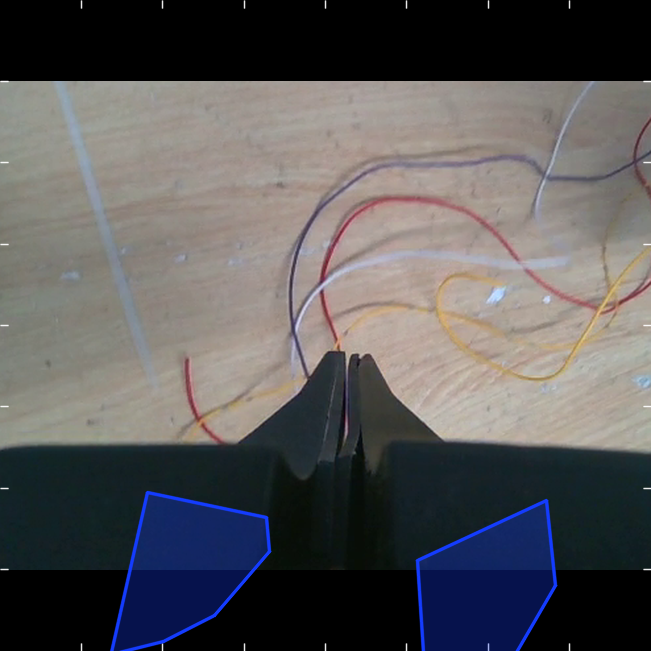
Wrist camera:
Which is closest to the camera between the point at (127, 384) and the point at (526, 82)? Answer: The point at (127, 384).
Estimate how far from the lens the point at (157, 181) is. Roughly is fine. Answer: 269 mm.
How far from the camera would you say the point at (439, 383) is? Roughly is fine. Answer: 292 mm.
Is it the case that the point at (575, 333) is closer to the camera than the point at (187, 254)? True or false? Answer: False.
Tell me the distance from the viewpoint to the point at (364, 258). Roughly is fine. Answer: 290 mm.
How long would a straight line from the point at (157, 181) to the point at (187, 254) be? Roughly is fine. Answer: 41 mm.
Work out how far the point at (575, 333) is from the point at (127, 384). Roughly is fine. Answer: 262 mm.
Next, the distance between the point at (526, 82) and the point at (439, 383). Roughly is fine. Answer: 210 mm.
